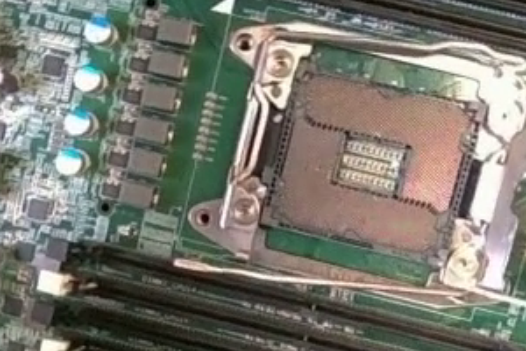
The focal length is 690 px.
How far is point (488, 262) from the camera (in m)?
0.207
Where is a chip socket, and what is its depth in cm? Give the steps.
Pixel: (372, 169)
Endpoints: (280, 145), (467, 185)
Apparent span = sqrt((467 - 280)^2 + (185 - 145)^2) = 191 px
Actual span: about 5.9 cm
Depth = focal length * actual span / apparent span = 690 * 5.9 / 191 = 21.3 cm
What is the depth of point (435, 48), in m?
0.206
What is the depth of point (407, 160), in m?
0.213
